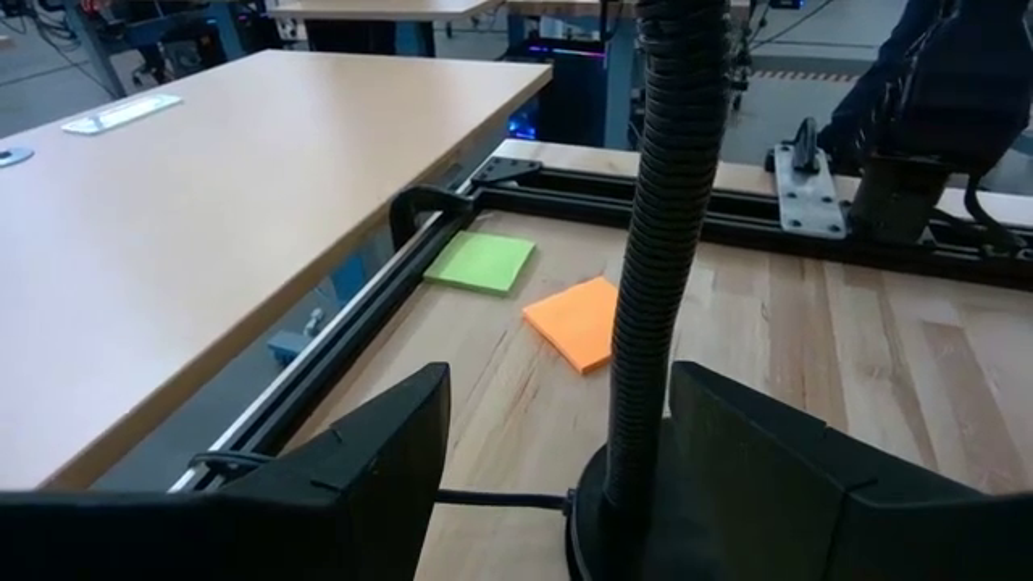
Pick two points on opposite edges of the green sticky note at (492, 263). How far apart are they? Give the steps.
Real span: about 7.6 cm
Edge pixels: (440, 254), (523, 269)
Span in pixels = sqrt((523 - 440)^2 + (269 - 254)^2) = 84 px
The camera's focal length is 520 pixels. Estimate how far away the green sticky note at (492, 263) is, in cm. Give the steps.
Distance = focal length * real span / span in pixels = 520 * 7.6 / 84 = 47.0 cm
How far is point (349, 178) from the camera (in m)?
0.66
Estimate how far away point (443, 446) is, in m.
0.10
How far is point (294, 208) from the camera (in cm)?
59.6
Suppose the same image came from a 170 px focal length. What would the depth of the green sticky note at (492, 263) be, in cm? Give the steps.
Distance = focal length * real span / span in pixels = 170 * 7.6 / 84 = 15.4 cm
